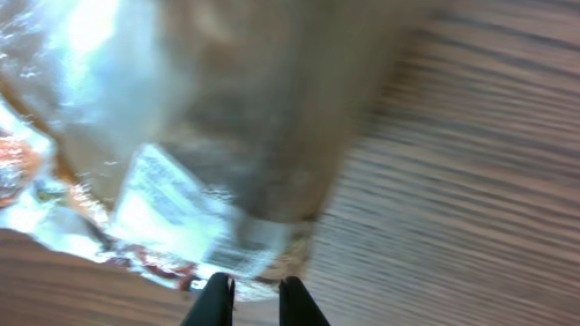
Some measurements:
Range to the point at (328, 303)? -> 15.6 centimetres
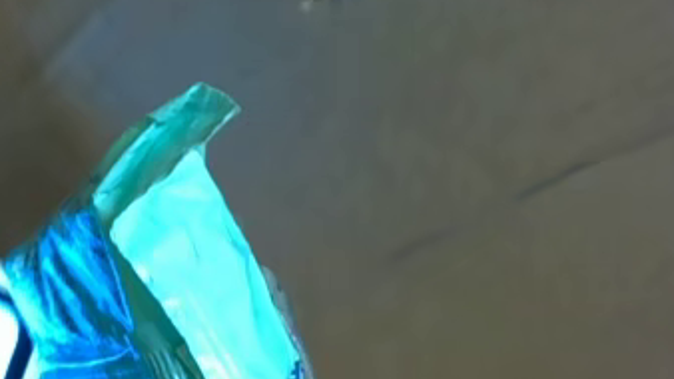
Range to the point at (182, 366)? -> 8.0 centimetres
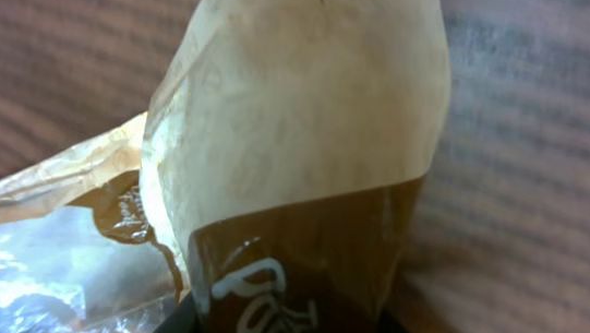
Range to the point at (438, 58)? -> 8.6 centimetres
